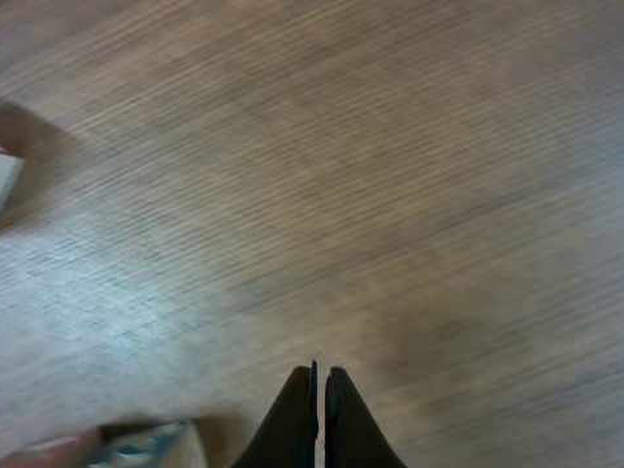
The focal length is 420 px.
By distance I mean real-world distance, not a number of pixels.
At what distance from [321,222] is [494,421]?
3.05 inches

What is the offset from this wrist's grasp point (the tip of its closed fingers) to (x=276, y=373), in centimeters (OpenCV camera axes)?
(-1.3, 0.8, 3.4)

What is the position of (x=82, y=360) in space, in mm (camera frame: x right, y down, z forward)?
(-74, 41, 136)

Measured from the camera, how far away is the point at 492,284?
0.401 feet

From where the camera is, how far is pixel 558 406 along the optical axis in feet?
0.393

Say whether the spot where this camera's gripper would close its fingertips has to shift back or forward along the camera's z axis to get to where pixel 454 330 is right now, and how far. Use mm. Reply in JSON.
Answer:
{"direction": "forward", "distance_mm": 28}

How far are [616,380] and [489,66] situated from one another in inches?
3.86

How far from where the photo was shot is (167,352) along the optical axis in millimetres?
133

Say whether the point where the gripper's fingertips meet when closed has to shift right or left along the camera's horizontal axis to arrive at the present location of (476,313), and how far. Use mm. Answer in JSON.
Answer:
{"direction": "right", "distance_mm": 47}

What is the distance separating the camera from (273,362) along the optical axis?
0.129 metres

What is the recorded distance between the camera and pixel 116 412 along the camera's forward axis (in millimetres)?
135

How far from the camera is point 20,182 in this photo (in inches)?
5.48

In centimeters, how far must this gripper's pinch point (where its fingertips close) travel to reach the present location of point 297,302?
3.7

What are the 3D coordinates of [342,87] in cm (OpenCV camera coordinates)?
(0.9, -4.5, 12.8)

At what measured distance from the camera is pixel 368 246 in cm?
12.6

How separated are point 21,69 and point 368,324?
0.140 meters

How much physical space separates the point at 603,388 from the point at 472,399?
1.47 inches

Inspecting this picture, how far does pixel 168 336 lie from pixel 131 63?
0.088m

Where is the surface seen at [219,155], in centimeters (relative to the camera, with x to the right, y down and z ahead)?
(-2.9, -2.4, 13.2)

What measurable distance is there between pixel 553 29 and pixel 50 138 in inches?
6.30

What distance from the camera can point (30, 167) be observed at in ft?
0.456

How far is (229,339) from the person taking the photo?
0.131 meters
